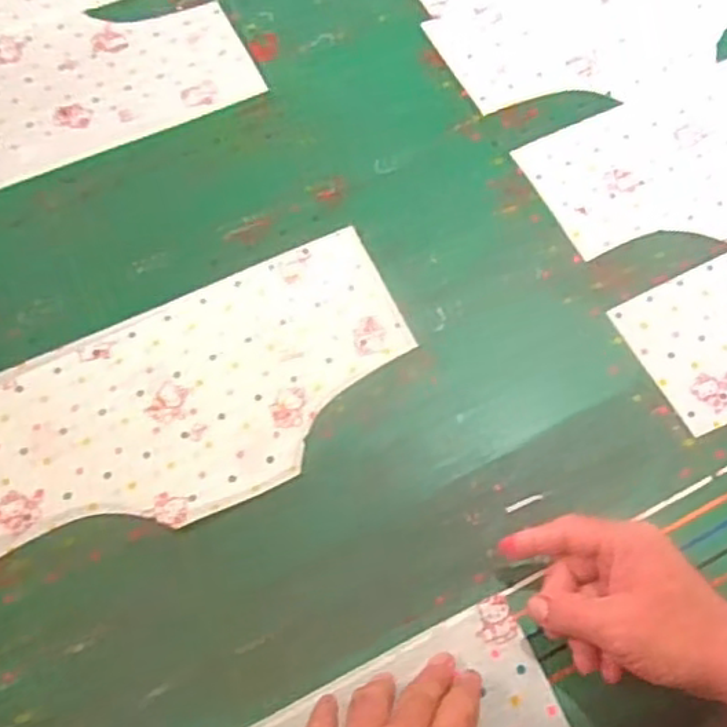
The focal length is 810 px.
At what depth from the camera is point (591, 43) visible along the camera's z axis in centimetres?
74.1

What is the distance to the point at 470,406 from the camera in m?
0.595

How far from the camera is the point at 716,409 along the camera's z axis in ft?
1.876

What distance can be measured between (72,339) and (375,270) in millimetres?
240

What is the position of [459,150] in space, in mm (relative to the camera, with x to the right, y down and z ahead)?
(84, -180, 701)

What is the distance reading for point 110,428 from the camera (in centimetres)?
62.3

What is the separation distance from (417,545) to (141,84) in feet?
1.609

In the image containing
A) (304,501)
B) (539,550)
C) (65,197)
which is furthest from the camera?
(65,197)

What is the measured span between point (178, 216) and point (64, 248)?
9.2cm

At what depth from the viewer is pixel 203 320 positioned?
0.655 m

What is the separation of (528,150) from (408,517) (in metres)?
0.331

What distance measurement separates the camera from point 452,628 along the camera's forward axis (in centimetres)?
52.8

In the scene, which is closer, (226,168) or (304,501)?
(304,501)

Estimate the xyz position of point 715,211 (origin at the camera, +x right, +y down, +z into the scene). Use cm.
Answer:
(29.2, -12.6, 64.7)

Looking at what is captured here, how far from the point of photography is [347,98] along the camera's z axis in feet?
2.426

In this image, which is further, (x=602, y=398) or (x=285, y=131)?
(x=285, y=131)

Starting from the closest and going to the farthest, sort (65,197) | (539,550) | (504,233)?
(539,550)
(504,233)
(65,197)

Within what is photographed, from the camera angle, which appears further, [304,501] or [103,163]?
[103,163]

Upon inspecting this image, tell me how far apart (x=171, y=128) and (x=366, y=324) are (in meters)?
0.270

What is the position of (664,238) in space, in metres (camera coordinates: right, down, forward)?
(0.247, -0.102, 0.644)

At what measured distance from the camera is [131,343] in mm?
655

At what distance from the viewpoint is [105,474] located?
60.6 cm

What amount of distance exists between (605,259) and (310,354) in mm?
245
